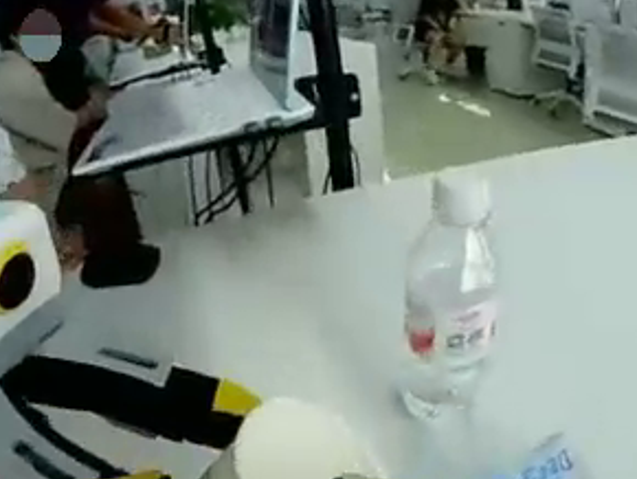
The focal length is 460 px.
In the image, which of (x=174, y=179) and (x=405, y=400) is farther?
(x=174, y=179)

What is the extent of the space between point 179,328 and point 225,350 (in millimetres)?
60

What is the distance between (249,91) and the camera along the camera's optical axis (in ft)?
1.902

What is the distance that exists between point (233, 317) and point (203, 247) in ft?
0.484

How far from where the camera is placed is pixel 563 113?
135.68 inches

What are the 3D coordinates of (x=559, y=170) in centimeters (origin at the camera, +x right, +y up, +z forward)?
(39.2, 11.6, 67.2)

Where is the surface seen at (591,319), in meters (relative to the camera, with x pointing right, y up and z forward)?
(0.265, -0.069, 0.383)

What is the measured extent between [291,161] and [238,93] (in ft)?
5.560

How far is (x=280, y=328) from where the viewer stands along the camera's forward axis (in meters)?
0.410

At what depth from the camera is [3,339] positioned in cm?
14.0

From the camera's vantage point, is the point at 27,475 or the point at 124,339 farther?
the point at 124,339

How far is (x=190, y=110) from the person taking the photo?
0.552 metres

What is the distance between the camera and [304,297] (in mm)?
447

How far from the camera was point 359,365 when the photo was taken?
365 mm

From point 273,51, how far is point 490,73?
4.001m

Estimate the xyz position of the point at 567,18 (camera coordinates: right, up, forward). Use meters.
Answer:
(2.016, 1.735, 2.959)

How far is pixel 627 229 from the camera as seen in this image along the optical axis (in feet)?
1.680

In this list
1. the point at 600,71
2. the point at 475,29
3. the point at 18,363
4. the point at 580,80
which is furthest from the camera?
the point at 475,29

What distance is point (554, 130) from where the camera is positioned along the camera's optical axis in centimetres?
308.3

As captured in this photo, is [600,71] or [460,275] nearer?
[460,275]

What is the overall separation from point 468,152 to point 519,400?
8.664 feet

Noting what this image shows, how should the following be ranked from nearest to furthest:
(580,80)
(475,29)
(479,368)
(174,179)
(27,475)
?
(27,475) < (479,368) < (174,179) < (580,80) < (475,29)

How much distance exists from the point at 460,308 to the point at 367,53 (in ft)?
6.166
